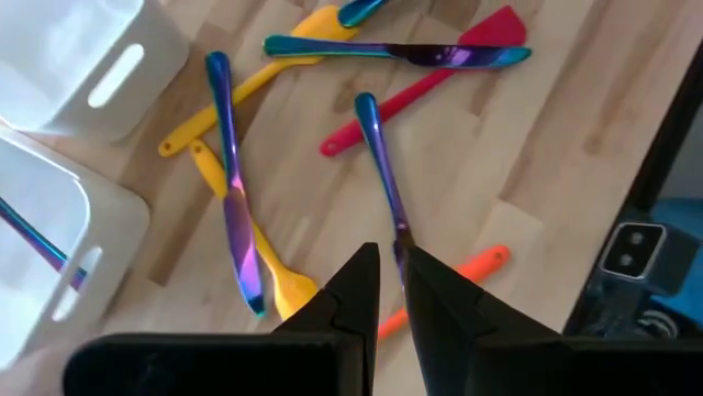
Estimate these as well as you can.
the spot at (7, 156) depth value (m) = 0.32
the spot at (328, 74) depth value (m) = 0.32
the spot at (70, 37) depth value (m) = 0.33
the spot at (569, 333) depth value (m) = 0.29
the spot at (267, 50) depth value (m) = 0.31
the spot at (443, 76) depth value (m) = 0.31
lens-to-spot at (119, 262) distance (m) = 0.29
